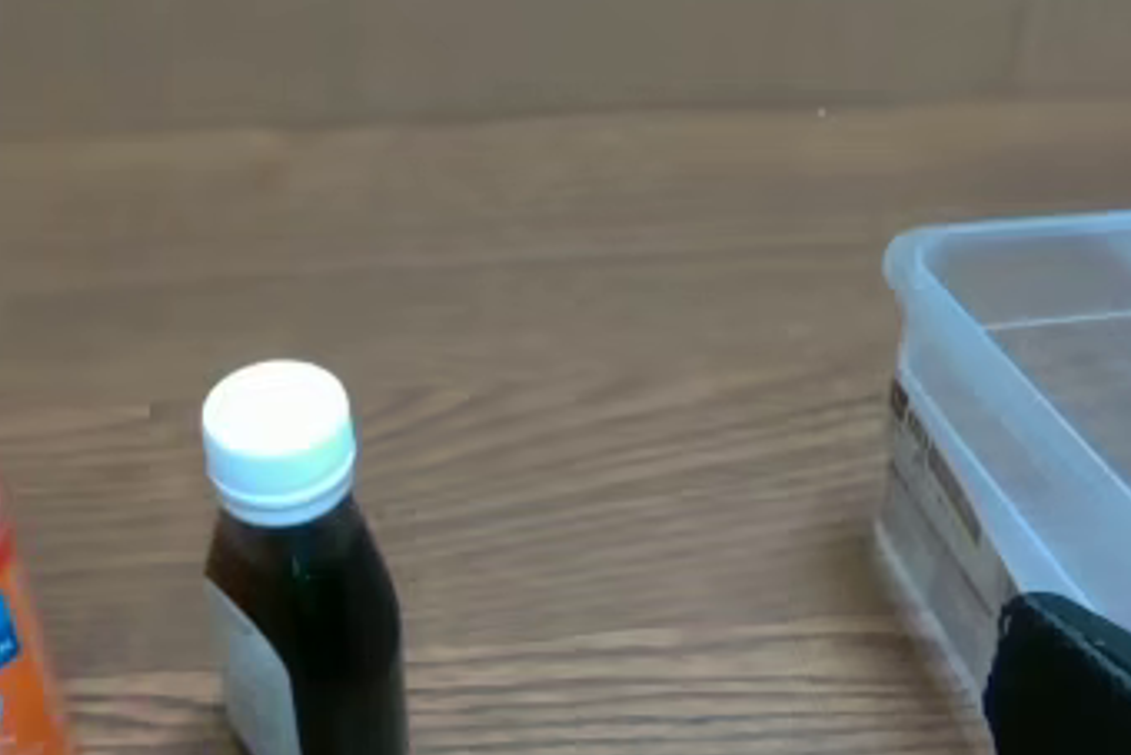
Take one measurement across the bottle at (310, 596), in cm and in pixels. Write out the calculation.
Real size ≈ 4.0 cm
Edge pixels: (213, 613), (390, 583)
Size in pixels = √((390 - 213)² + (613 - 583)²) = 180 px
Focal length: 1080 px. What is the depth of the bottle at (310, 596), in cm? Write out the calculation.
Distance from the camera = focal length · real size / size in pixels = 1080 · 4.0 / 180 = 24.0 cm
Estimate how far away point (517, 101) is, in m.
0.618
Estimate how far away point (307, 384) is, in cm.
22.3
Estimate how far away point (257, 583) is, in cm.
22.1
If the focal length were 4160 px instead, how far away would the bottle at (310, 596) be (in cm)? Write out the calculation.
Distance from the camera = focal length · real size / size in pixels = 4160 · 4.0 / 180 = 92.4 cm
